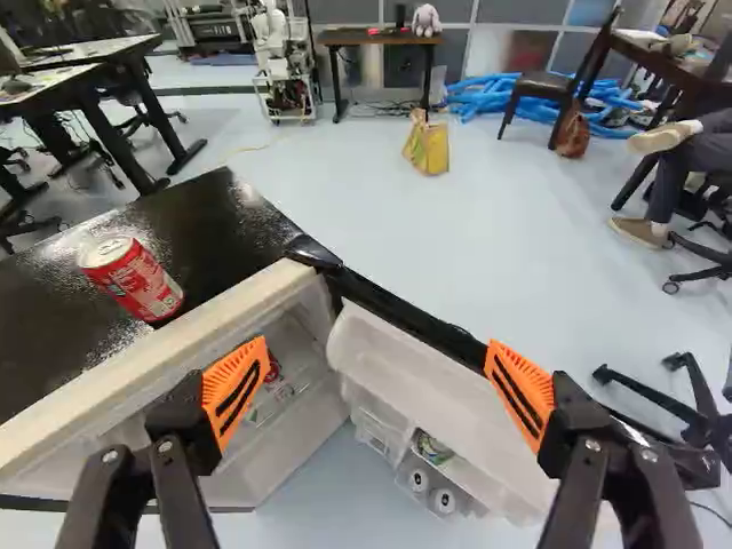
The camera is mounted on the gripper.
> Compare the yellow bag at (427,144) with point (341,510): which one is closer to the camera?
point (341,510)
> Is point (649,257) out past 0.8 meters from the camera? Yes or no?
yes
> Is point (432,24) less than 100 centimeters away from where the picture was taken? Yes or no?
no
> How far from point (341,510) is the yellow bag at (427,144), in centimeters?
209.7
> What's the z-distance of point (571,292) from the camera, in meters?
1.378
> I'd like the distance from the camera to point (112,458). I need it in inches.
3.9
